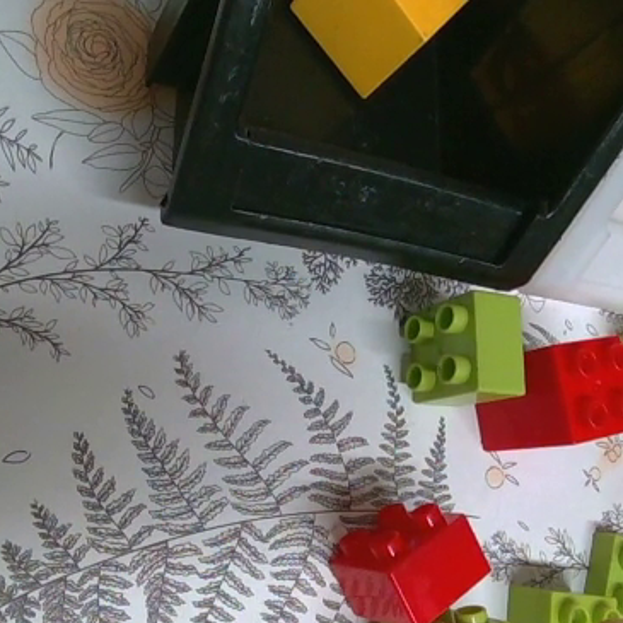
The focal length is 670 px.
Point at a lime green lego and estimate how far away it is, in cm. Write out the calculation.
Pixel: (466, 359)
Opposite edges: (410, 350), (521, 345)
Size in pixels = √((521 − 410)² + (350 − 345)²) = 111 px
True size ≈ 3.5 cm
Depth = focal length × true size / size in pixels = 670 × 3.5 / 111 = 21.1 cm
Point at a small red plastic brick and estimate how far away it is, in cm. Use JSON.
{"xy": [405, 570], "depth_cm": 17.9}
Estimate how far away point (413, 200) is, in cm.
18.4
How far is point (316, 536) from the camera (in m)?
0.204
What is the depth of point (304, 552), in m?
0.202
